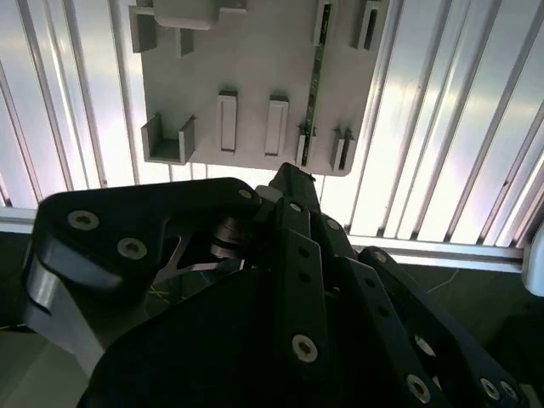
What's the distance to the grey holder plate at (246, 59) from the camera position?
~29.4 cm
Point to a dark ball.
not in view
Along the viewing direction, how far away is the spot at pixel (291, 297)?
~7.8 cm
